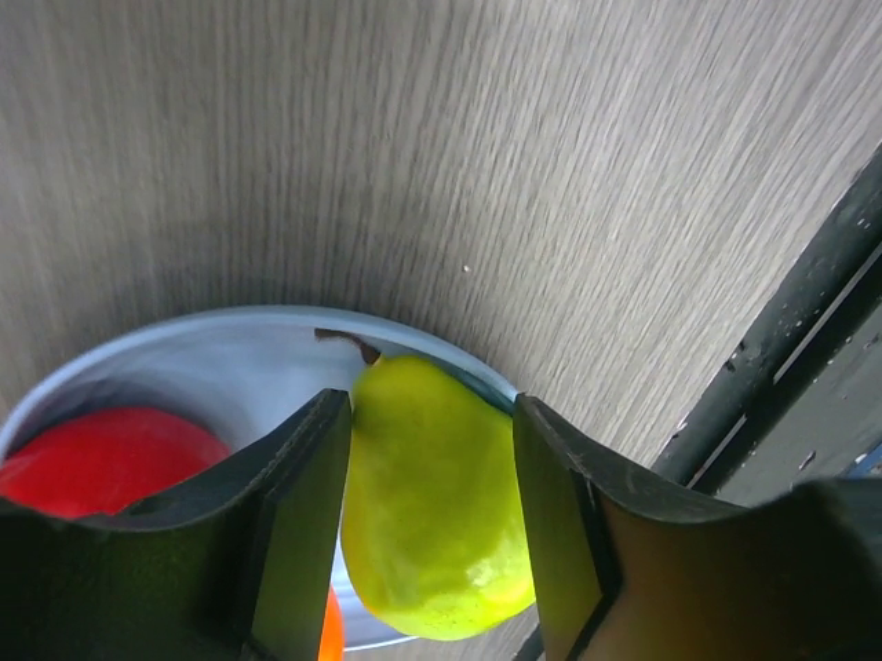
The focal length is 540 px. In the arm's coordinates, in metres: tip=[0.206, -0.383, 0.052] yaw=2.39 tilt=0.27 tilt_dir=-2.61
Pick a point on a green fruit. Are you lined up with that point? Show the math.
Green fruit: pixel (433, 533)
Spot straight below the gripper: (428, 383)
Gap right in the image ≈ -0.002 m
Gap up in the image ≈ -0.026 m
Image right, in the arm's axes = (cos(yaw), sin(yaw)) = (cos(2.39), sin(2.39)) = (-0.731, 0.683)
Image up, in the arm's axes = (-sin(yaw), cos(yaw)) = (-0.683, -0.731)
Move = gap right × image right + gap up × image up = -0.002 × (-0.731, 0.683) + (-0.026) × (-0.683, -0.731) = (0.019, 0.018) m
Goal = tip + move = (0.206, -0.383) + (0.019, 0.018) = (0.225, -0.365) m
Distance to move = √(0.019² + 0.018²) = 0.026 m
Lined up (within 0.02 m)? 0.026 ≥ 0.02, so no
